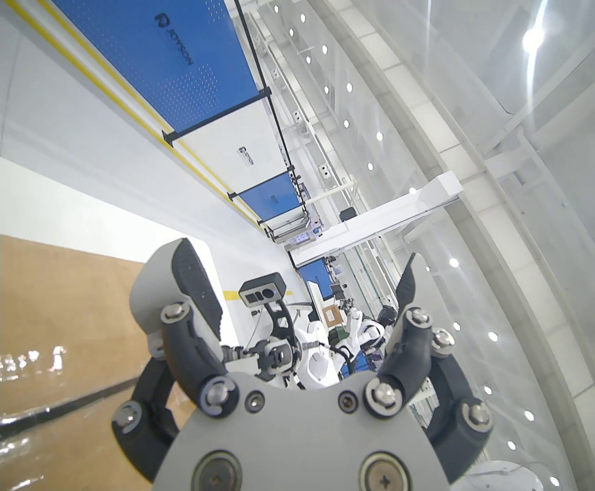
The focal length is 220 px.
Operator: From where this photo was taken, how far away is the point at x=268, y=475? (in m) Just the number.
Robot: 0.05
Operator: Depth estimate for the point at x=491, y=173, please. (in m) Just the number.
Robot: 4.41
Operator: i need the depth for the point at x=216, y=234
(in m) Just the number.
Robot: 2.57
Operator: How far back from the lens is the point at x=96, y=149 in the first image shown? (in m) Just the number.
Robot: 1.29
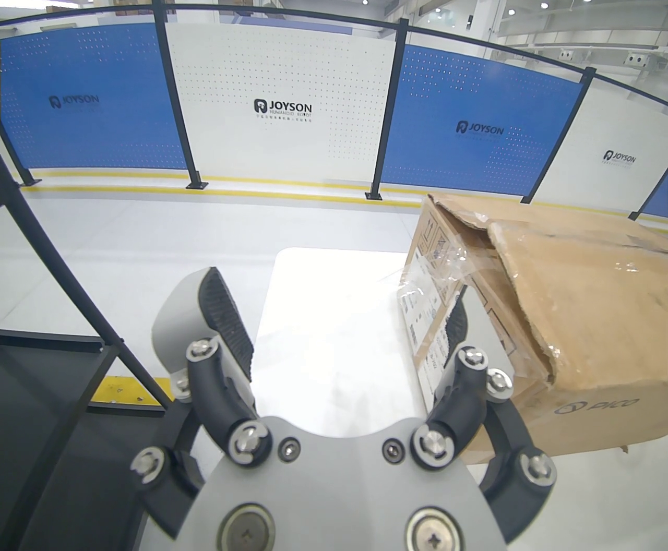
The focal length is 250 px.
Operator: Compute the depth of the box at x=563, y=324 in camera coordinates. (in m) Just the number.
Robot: 0.14
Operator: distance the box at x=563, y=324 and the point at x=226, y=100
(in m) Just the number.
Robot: 2.17
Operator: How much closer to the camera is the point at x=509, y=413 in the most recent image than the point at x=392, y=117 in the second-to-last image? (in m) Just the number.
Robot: 5.38
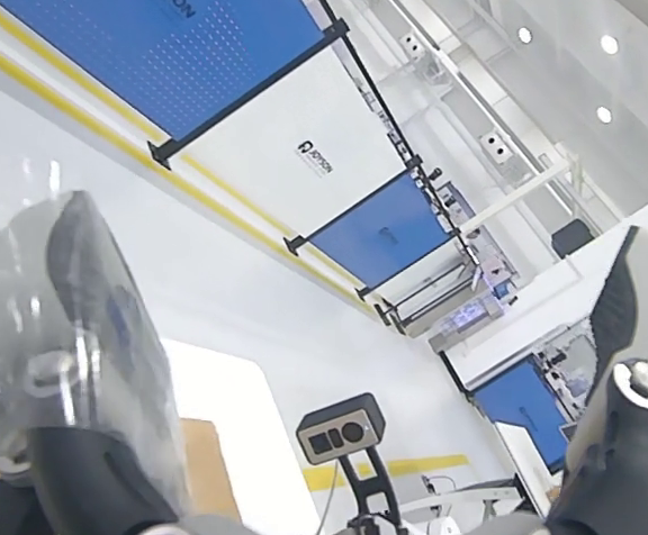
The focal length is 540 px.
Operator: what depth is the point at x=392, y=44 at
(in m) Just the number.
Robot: 6.81
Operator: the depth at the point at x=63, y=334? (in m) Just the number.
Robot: 0.09
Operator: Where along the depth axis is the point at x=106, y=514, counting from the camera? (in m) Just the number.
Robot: 0.07
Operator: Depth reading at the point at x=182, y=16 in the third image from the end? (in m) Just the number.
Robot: 1.39
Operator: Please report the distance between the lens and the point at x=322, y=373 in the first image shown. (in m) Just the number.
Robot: 0.38
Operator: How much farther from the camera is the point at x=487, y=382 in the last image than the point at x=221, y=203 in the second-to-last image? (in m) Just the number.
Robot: 4.04
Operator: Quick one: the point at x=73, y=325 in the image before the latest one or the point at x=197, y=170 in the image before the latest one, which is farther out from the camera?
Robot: point at x=197, y=170 in the image before the latest one
